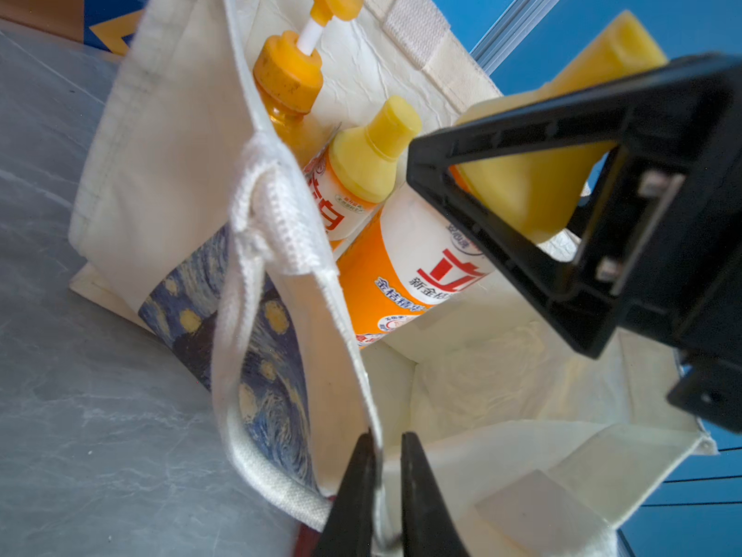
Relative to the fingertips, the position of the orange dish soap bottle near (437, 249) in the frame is higher.
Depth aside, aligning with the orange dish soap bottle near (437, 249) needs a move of 2 centimeters right and 3 centimeters up.
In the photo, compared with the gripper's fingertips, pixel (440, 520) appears lower.
